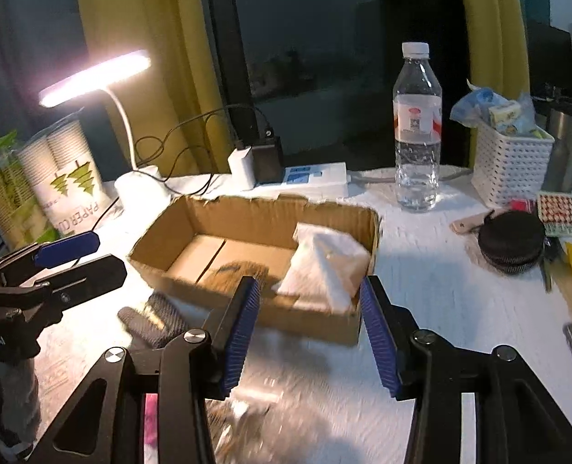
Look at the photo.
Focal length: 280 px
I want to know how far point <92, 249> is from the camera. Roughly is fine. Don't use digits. Seven inches.
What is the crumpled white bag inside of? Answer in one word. Box
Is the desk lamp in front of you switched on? Yes, it's on.
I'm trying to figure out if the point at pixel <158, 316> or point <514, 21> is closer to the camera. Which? The point at pixel <158, 316>.
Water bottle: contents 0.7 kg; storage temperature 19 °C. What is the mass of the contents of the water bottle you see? 0.7 kg
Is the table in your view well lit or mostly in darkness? Well lit
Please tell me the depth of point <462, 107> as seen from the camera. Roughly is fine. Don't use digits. Fourteen inches.
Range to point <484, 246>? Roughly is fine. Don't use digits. Ten inches.
